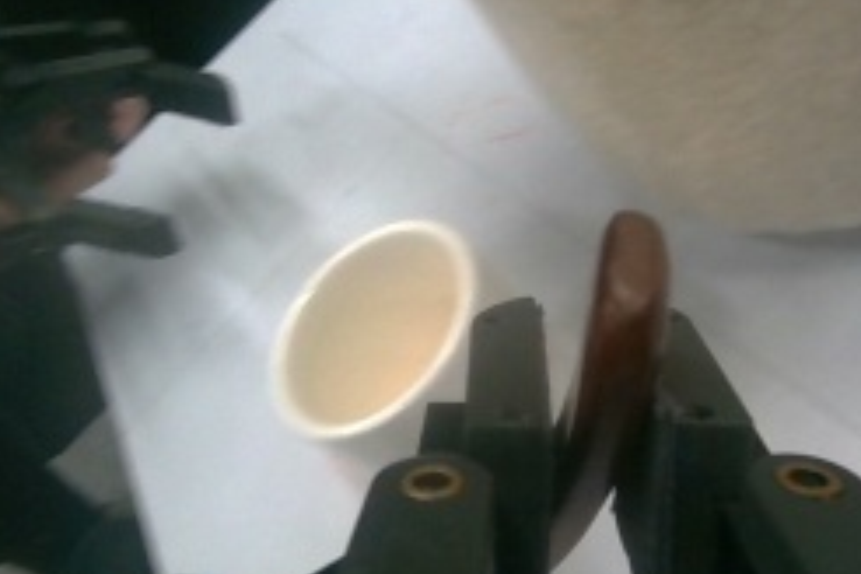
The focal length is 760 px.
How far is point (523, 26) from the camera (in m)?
0.169
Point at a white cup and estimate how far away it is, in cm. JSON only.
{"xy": [369, 341], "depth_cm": 22.3}
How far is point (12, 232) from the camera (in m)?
0.299
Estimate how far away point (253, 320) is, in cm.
34.5
